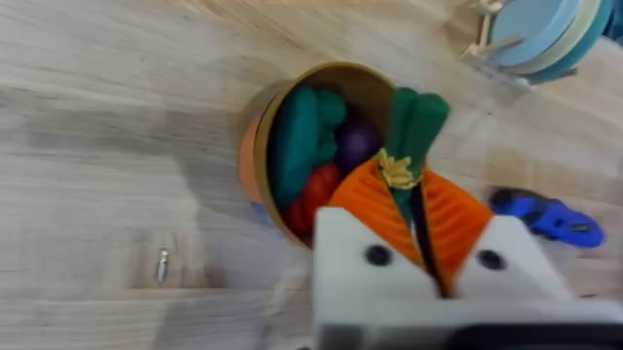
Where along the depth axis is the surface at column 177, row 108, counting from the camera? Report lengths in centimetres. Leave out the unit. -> 30.4
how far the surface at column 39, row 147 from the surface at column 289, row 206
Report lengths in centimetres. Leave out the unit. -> 18.7
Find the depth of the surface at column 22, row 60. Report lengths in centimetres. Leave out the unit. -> 25.9
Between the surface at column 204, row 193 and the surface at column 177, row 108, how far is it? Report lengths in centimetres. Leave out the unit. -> 7.7
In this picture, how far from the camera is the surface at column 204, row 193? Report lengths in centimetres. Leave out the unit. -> 30.6
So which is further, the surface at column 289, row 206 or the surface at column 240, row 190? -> surface at column 240, row 190
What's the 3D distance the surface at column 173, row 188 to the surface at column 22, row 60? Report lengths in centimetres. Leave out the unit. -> 14.0
